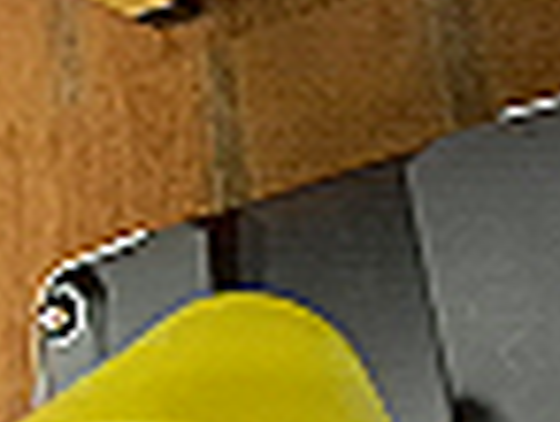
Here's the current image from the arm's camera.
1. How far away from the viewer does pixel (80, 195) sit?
Roughly 1.068 metres.
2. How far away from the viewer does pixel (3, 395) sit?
Roughly 1.128 metres.
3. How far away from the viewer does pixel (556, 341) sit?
Roughly 0.432 metres.
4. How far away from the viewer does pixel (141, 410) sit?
Roughly 0.107 metres.
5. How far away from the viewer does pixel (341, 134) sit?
Roughly 0.837 metres.
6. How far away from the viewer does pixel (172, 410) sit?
Roughly 0.106 metres.
